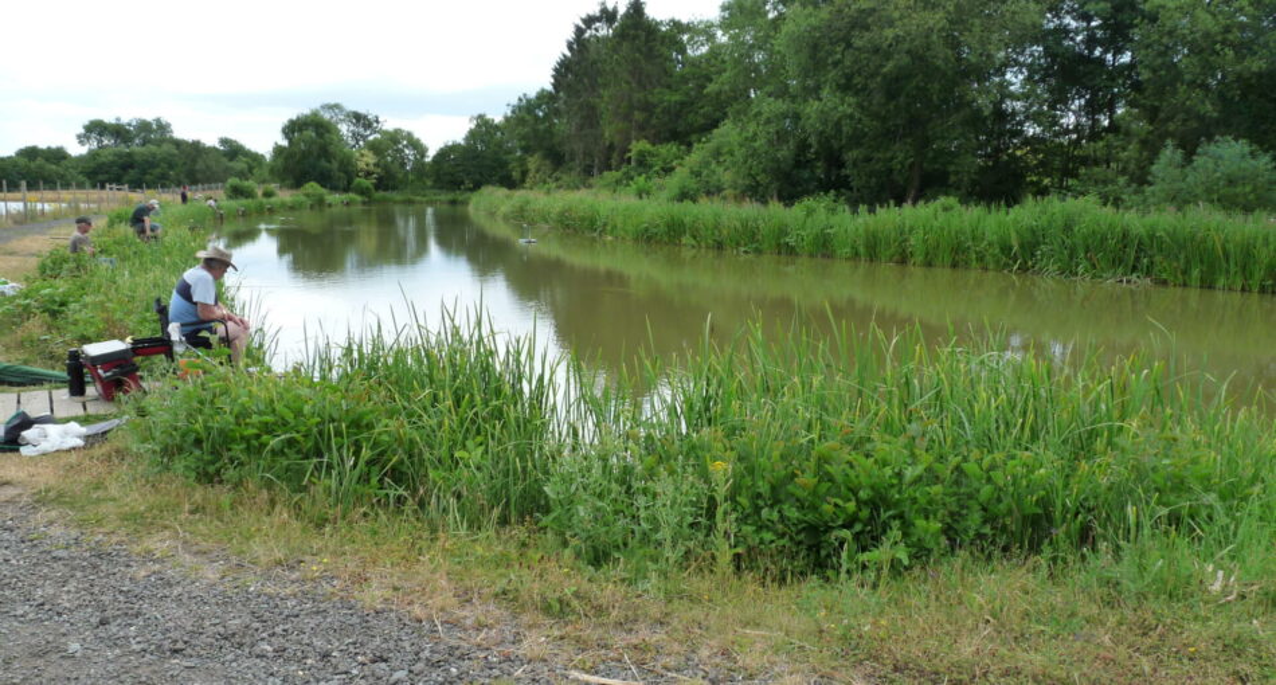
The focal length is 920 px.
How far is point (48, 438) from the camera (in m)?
5.281
